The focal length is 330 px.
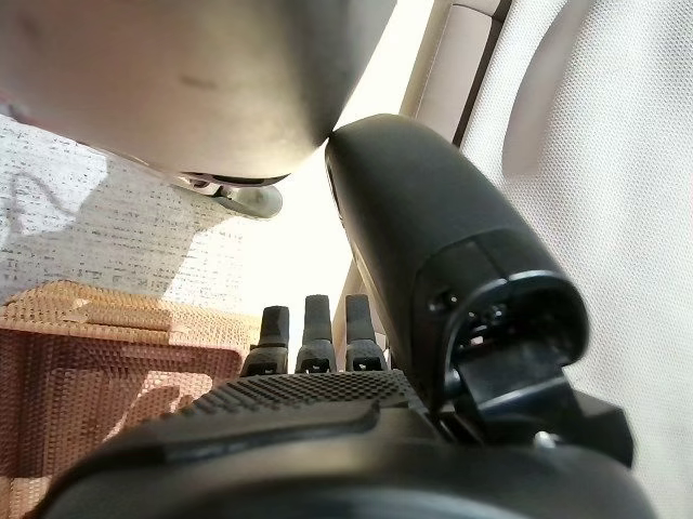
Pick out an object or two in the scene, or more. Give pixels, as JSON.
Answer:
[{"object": "wicker basket", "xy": [97, 378]}]

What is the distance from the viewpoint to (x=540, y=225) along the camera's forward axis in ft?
1.129

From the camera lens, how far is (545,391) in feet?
0.169

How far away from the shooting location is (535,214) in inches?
13.78
